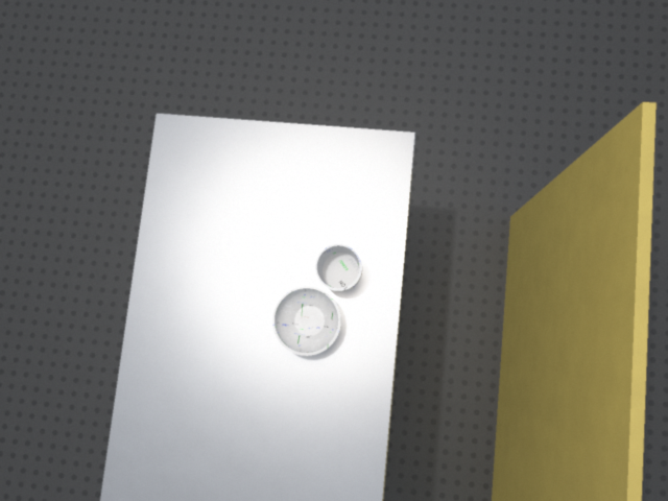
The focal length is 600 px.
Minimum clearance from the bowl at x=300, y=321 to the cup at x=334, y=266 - 0.6 cm
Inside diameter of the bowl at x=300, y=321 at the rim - 11.6 cm
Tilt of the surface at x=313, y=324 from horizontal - 0 deg
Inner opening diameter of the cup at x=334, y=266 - 7.6 cm
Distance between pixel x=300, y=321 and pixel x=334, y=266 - 12.2 cm
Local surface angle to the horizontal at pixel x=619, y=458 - 90 deg
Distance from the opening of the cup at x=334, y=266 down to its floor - 7.2 cm
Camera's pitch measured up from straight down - 9 deg
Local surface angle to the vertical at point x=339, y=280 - 90 deg
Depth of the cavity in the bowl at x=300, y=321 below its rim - 5.1 cm
